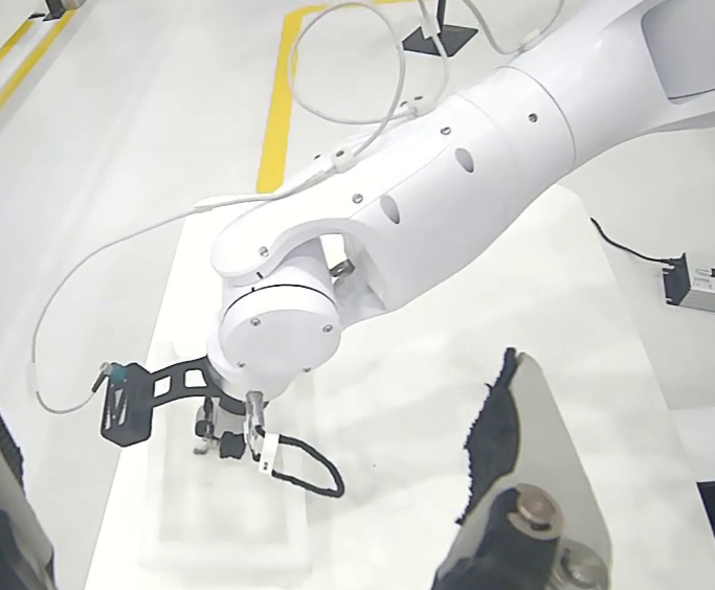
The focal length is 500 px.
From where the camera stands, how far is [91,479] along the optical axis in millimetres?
1085

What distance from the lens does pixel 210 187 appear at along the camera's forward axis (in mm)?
1861

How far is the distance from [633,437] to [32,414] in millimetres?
1311

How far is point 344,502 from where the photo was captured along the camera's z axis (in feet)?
1.713

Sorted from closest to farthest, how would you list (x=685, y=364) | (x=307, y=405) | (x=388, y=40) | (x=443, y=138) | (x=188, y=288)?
1. (x=443, y=138)
2. (x=307, y=405)
3. (x=188, y=288)
4. (x=685, y=364)
5. (x=388, y=40)

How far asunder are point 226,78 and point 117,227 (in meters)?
1.119

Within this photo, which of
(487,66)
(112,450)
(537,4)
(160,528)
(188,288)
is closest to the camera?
(160,528)

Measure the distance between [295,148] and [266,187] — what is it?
266mm

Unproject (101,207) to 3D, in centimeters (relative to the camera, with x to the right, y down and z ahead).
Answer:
(-97.5, -34.8, 178.7)

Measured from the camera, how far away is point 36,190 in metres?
1.867

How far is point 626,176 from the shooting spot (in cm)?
191.6

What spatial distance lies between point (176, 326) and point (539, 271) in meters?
0.486

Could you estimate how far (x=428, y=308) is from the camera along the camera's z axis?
0.695 metres

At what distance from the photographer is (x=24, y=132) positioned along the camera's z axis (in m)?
2.191

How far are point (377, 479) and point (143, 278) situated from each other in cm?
123.3

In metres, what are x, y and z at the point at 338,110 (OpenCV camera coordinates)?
(-0.081, -0.785, 2.210)

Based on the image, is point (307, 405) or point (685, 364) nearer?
point (307, 405)

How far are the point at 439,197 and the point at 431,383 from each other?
356mm

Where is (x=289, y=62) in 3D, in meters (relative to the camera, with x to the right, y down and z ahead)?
(-0.323, -1.136, 2.474)

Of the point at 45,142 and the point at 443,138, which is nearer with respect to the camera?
the point at 443,138

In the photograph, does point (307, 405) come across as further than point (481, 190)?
Yes

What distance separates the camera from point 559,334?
673 mm

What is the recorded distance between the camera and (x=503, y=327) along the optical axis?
0.676 metres
